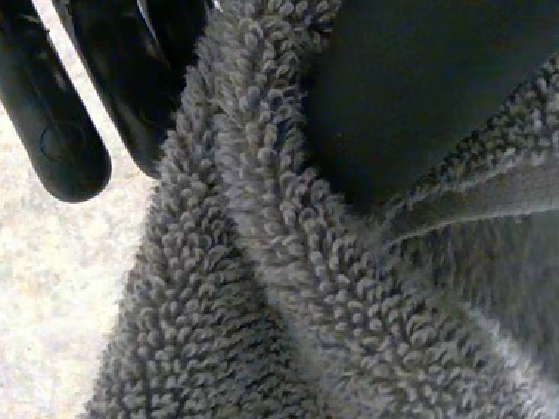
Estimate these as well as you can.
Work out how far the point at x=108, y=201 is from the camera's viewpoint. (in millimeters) 637 millimetres
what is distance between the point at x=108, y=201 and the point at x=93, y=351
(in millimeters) 173 millimetres
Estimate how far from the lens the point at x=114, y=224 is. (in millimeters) 643 millimetres
